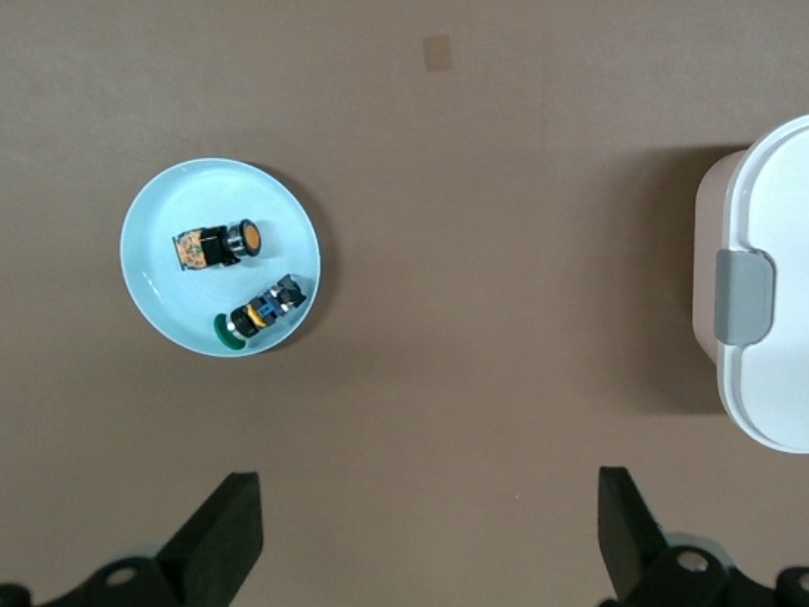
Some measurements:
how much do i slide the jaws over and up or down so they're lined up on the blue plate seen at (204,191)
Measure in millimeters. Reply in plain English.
234 mm to the left and 97 mm up in the gripper's frame.

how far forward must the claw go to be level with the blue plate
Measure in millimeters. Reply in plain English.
Estimated 369 mm.

